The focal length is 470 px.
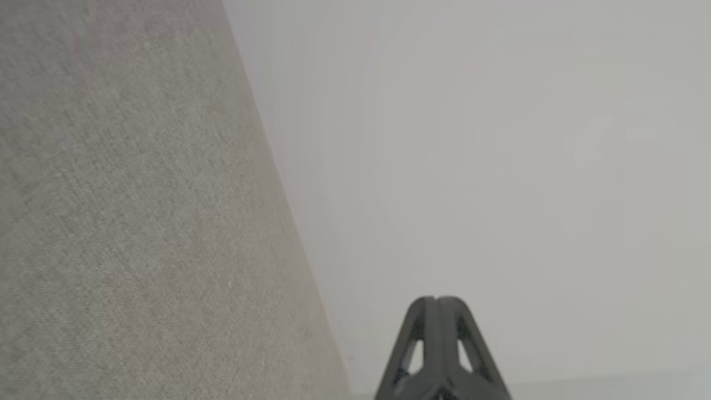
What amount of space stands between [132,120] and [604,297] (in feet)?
1.97

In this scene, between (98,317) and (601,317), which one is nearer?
(98,317)

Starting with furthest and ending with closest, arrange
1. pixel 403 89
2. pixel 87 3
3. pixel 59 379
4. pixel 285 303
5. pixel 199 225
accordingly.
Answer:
1. pixel 403 89
2. pixel 285 303
3. pixel 199 225
4. pixel 87 3
5. pixel 59 379

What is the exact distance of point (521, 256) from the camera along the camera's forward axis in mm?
600

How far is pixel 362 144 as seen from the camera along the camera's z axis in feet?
1.89

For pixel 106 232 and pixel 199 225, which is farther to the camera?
pixel 199 225

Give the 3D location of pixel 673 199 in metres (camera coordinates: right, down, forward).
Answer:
(0.390, -0.004, 0.529)

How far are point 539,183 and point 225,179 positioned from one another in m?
0.38

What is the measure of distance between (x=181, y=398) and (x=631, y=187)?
52.1cm

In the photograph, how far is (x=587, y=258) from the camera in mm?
585

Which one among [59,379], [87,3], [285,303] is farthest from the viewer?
[285,303]

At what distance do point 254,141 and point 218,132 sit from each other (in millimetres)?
64

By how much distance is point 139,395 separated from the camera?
22.1 cm

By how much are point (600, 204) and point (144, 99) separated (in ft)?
1.64

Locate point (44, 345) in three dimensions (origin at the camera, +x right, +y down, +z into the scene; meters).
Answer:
(-0.109, 0.052, 0.182)

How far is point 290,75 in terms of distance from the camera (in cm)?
55.6

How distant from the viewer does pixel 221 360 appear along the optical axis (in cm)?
29.0

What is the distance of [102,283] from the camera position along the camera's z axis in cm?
21.1

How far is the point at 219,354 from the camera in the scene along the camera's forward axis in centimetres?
28.9

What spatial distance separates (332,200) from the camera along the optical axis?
0.61 meters

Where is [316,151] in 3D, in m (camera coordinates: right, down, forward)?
(-0.045, -0.056, 0.587)

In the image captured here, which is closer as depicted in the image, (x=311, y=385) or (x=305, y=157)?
(x=311, y=385)

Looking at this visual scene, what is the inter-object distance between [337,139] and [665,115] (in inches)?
14.79
